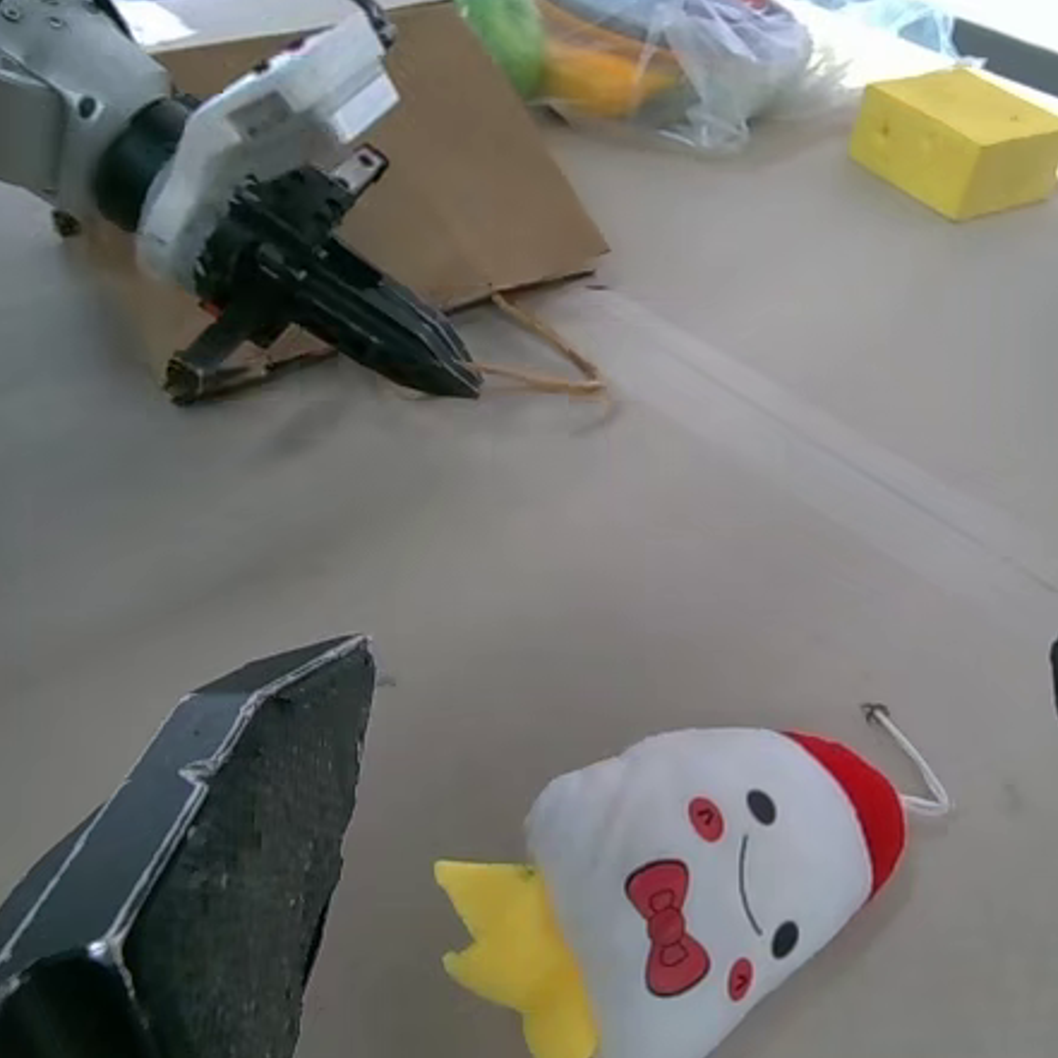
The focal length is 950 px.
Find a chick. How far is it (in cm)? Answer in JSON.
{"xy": [706, 927], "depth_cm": 20.4}
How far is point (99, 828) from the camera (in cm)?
6.3
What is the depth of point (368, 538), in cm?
32.6
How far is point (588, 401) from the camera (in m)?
0.394
